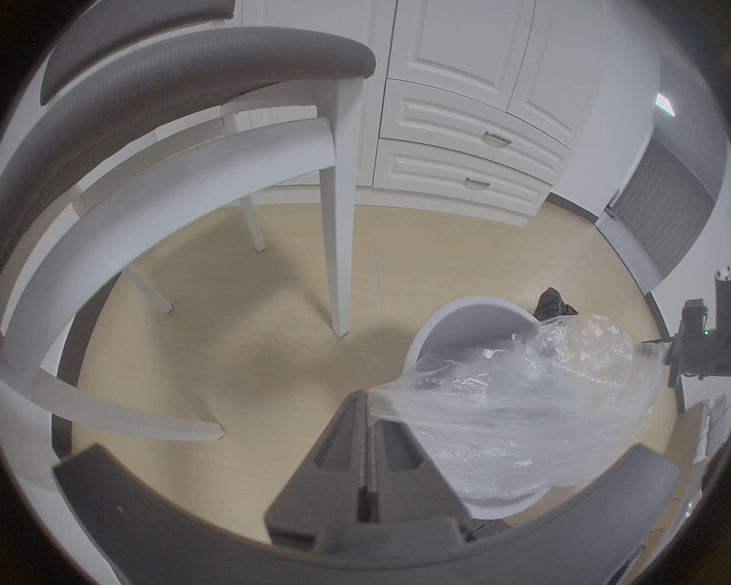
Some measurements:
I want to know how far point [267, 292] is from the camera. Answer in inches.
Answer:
18.6 in.
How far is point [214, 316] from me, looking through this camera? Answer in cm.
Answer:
41.6 cm.
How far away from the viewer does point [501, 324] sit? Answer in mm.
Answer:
225 mm.
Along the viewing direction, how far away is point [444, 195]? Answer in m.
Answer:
0.691 m.
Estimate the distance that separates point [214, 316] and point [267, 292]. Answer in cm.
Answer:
15.1 cm.
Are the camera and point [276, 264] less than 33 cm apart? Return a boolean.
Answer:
False
